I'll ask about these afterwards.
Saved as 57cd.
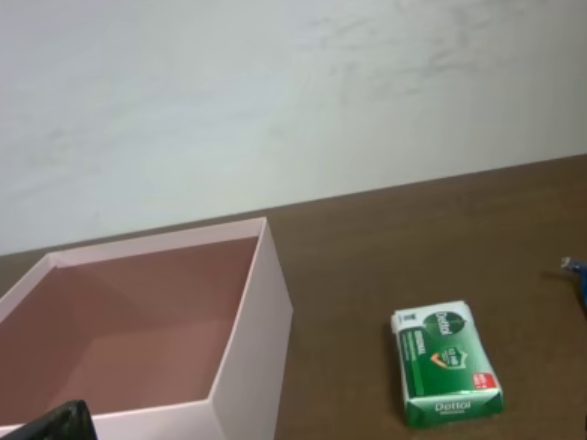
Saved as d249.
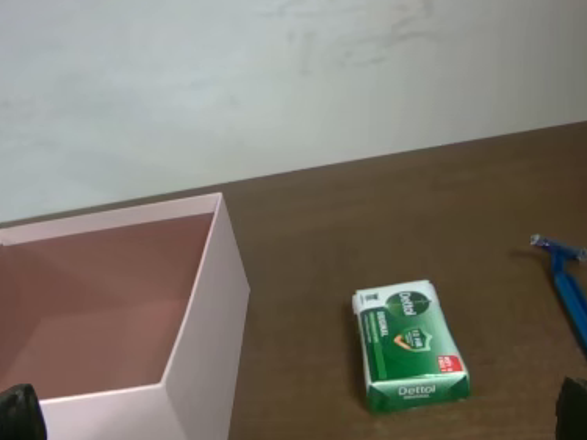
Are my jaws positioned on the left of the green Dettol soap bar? yes
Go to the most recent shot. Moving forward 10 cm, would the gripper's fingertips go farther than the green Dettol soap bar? no
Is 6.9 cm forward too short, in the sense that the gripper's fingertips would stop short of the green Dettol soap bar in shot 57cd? yes
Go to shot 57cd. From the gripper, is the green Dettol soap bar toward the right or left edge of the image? right
